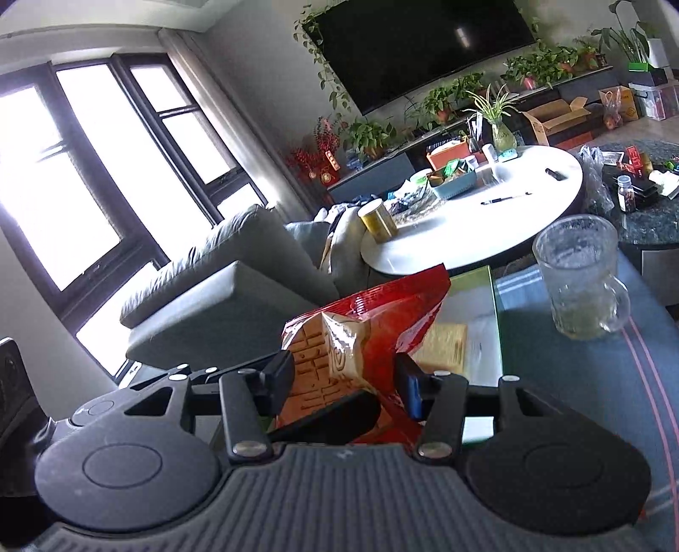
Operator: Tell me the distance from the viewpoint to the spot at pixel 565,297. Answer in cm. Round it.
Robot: The camera is 22 centimeters from the spot at pixel 565,297.
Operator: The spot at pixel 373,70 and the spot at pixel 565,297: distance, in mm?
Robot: The distance is about 2353 millimeters.
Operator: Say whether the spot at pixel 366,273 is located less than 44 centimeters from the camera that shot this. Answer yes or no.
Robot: no
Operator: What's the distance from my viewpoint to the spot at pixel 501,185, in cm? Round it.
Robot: Its depth is about 81 centimeters.
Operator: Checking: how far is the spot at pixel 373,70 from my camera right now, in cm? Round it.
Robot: Somewhere near 196 centimeters.
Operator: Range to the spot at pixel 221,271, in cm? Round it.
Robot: Looks like 58 centimeters.
